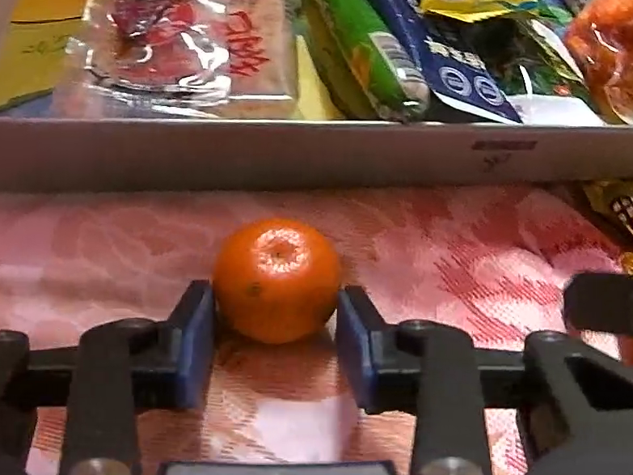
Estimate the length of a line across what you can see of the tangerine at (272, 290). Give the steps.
Real span: about 3.1 cm
Edges: (257, 342), (294, 221)
Span in pixels = sqrt((294 - 257)^2 + (342 - 221)^2) = 127 px
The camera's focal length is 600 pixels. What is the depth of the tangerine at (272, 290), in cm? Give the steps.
Depth = focal length * real span / span in pixels = 600 * 3.1 / 127 = 14.6 cm
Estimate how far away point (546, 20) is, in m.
0.243
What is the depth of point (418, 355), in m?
0.100
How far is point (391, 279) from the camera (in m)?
0.173
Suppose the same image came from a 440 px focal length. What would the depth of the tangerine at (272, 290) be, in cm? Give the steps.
Depth = focal length * real span / span in pixels = 440 * 3.1 / 127 = 10.7 cm
